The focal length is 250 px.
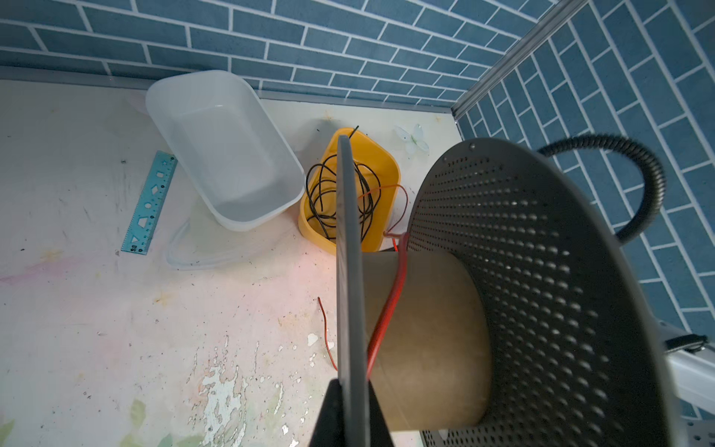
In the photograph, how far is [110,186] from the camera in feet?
1.21

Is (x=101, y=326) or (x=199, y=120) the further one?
(x=199, y=120)

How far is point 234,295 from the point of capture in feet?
1.32

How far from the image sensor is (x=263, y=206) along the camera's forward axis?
0.46m

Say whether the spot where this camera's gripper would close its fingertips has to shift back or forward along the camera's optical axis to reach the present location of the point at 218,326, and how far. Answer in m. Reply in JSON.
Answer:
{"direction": "forward", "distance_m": 0.288}

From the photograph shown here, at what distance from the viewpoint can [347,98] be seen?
64.4cm

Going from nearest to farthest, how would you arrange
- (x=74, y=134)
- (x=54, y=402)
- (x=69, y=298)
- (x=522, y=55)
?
(x=54, y=402) → (x=69, y=298) → (x=74, y=134) → (x=522, y=55)

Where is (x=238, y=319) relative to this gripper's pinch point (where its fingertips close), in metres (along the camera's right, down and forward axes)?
(-0.171, 0.059, 0.301)

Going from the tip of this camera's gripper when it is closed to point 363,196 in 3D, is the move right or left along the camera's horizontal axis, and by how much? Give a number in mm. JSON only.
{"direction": "right", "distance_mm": 35}

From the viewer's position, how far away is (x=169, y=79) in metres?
0.38

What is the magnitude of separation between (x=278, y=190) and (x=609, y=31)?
0.77 meters

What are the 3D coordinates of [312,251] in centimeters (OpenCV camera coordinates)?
(-6.7, 1.5, 47.6)

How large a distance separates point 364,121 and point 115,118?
1.569ft

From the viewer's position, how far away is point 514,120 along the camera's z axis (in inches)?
28.41

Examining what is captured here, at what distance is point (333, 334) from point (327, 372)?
59mm

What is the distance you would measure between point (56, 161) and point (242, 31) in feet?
1.08

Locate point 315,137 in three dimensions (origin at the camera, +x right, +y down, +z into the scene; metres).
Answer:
(-0.071, -0.217, 0.548)

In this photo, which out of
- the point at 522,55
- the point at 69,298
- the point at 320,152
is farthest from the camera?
the point at 522,55

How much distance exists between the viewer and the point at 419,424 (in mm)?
100

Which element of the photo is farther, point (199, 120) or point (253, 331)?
point (199, 120)

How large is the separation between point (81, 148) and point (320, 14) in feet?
1.39

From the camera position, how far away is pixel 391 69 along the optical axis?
0.61 metres

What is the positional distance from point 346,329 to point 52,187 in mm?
495

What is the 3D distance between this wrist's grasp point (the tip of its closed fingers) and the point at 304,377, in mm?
363

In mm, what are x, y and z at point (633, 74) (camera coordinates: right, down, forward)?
(593, -331, 524)

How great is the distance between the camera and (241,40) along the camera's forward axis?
0.44m

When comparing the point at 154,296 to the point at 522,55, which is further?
the point at 522,55
